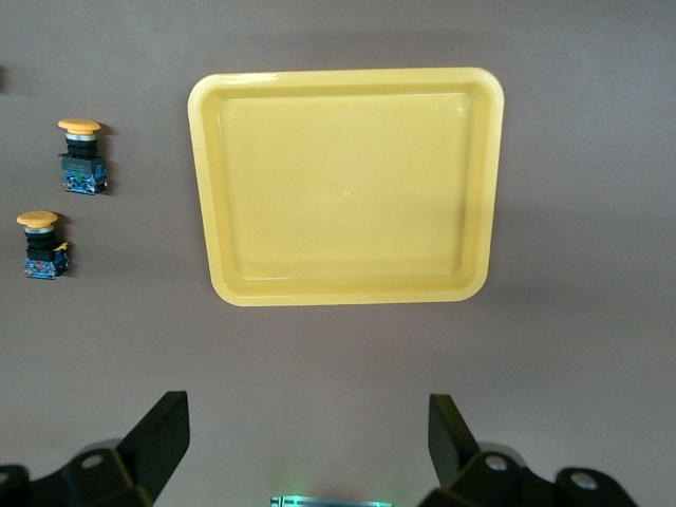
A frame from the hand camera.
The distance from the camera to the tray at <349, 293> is 50.6 cm.
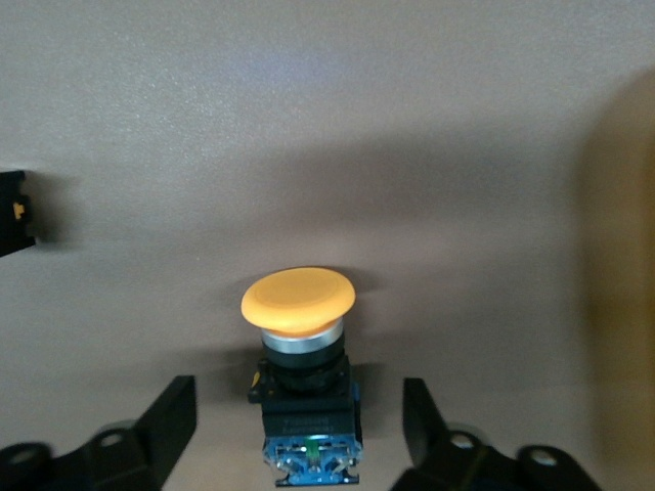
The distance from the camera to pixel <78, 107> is 13.9 cm.
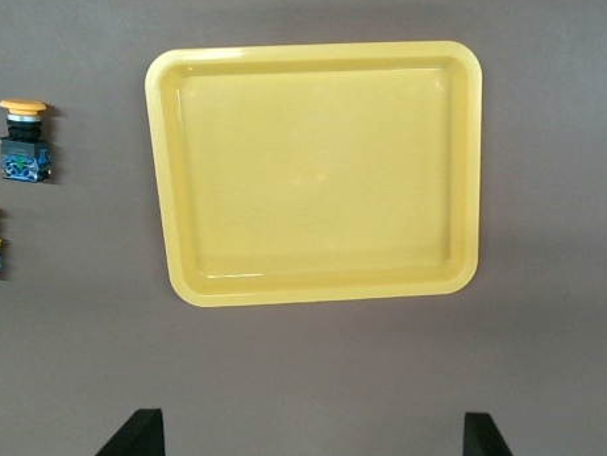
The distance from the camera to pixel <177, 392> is 62.0 cm.
